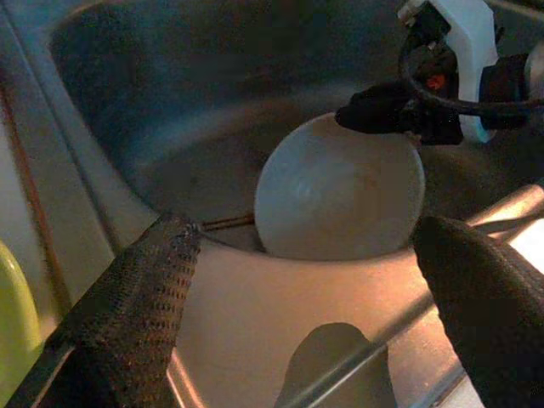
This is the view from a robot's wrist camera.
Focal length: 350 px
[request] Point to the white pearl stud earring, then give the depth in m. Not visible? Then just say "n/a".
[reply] n/a
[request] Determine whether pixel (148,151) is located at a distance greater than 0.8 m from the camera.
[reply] no
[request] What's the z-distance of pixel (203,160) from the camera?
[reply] 0.435 m
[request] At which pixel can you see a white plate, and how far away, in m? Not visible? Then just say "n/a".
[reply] (339,186), 0.328 m
